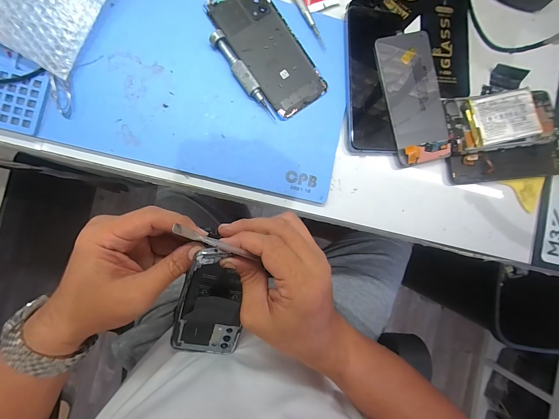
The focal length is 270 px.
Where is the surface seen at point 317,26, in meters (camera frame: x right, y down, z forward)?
(0.044, -0.215, 0.318)

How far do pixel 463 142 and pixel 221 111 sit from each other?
0.299 metres

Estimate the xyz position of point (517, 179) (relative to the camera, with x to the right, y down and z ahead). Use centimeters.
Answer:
(32.1, -4.1, 36.5)

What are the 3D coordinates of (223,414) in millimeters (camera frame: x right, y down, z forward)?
(-48, 177, 233)

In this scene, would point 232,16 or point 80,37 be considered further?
point 232,16

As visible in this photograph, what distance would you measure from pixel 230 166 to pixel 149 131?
93mm

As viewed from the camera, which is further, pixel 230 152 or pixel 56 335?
pixel 230 152

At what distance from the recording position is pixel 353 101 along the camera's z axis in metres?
0.319

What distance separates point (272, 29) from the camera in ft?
1.020

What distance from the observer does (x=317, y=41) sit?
318 millimetres

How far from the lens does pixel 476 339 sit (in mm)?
1168

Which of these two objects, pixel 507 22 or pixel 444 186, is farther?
pixel 507 22

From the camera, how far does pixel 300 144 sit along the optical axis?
31.5 centimetres

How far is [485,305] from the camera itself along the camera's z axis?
2.311 ft

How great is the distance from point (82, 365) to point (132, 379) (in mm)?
968

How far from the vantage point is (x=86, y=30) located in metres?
0.264

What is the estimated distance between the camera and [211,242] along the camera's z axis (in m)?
0.185

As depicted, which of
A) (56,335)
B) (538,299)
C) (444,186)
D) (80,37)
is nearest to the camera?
(56,335)

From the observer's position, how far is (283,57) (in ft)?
1.025

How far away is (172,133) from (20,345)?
0.225 m

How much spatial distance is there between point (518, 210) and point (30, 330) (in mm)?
549

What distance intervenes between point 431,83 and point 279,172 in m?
0.221

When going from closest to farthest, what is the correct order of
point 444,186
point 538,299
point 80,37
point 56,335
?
point 56,335 < point 80,37 < point 444,186 < point 538,299
